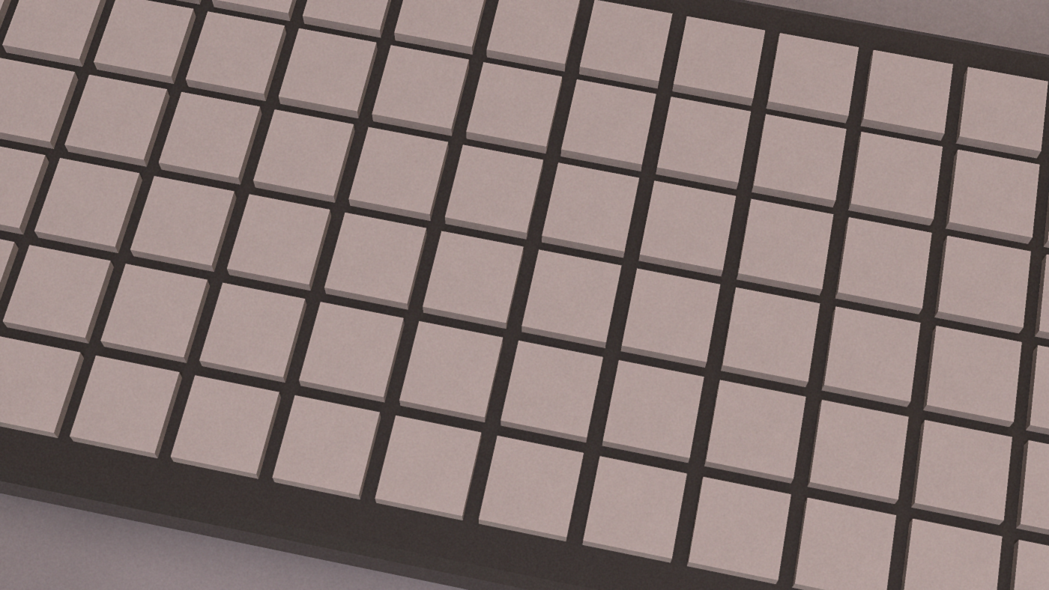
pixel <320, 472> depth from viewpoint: 31.0 centimetres
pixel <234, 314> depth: 32.2 centimetres
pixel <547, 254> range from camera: 32.7 centimetres
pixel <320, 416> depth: 31.4 centimetres
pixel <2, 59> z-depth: 34.3 centimetres
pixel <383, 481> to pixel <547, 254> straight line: 5.4 centimetres
